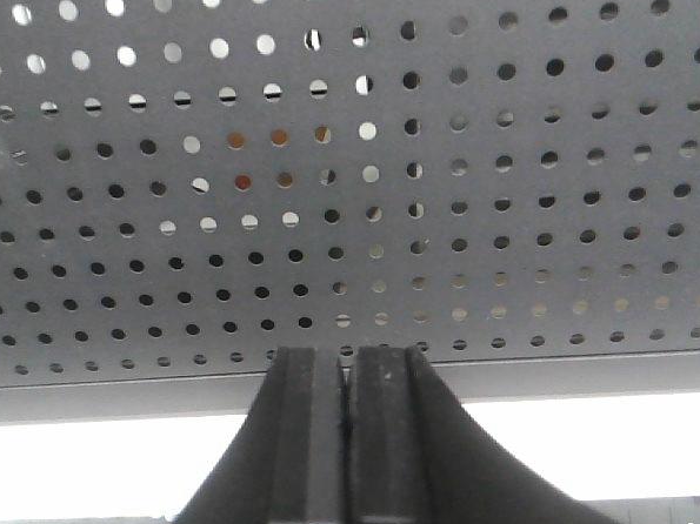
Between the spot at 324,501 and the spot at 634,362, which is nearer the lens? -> spot at 324,501
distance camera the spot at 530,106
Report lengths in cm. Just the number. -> 19
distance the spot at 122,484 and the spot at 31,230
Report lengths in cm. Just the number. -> 11
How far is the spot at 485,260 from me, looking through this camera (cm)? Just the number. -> 21
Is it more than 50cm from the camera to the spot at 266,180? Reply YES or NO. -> NO.
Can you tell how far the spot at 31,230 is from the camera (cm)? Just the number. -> 22
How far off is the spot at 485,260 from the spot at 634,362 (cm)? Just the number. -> 7
